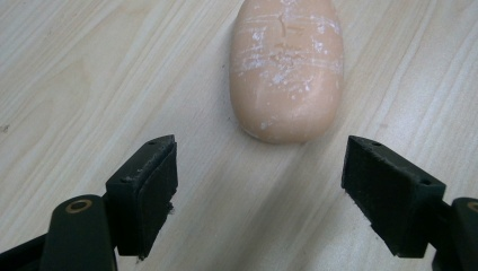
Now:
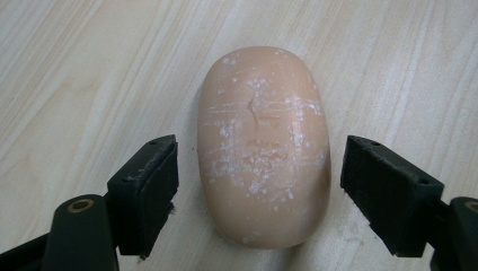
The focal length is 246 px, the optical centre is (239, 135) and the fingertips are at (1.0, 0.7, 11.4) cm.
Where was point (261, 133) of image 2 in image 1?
[287, 39]
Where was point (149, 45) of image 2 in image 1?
out of view
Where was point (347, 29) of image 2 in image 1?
out of view
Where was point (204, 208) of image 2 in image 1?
[227, 114]
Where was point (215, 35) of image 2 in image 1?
out of view
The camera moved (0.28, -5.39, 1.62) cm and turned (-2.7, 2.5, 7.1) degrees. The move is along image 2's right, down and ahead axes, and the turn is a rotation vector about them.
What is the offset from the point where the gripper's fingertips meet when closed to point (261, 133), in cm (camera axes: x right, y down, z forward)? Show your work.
Same point in image 1: (287, 39)
Lens distortion: small
Without the rotation = (287, 39) rotated by (2.7, -2.5, -7.1) degrees = (264, 21)
Parallax in y = 21 − 133 = -112 px
Pixels from centre = 21 − 135 = -114 px
Depth = (focal length × move down − pixels from centre × move ahead) / parallax = (246 × (-5.39) − (-114) × 1.62) / (-112) = (-1325.94 − (-184.68)) / (-112) = -1141.26 / (-112) = 10.2 cm
Right of the camera = (x − centre x) × depth / focal length = (261 − 239) × 10.2 / 246 = 0.9 cm
Down from the camera = (y − centre y) × depth / focal length = (133 − 135) × 10.2 / 246 = -0.1 cm
From the fingertips = (right, down, depth) − fingertips = (0.9, -0.1, 10.2) − (1.0, 0.7, 11.4) = (-0.1, -0.8, -1.2) cm
Would the fingertips close on that exact spot? maybe
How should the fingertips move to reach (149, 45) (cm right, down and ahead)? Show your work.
Same point in image 1: out of view, so can't triangulate
Estimated depth ≈ 14.1 cm
Right of the camera = (x − centre x) × depth / focal length = (149 − 239) × 14.1 / 246 = -5.2 cm
Down from the camera = (y − centre y) × depth / focal length = (45 − 135) × 14.1 / 246 = -5.2 cm
From the fingertips = (right, down, depth) − fingertips = (-5.2, -5.2, 14.1) − (1.0, 0.7, 11.4) = (-6.2, -5.9, 2.7) cm
Would the fingertips close on that exact spot? no
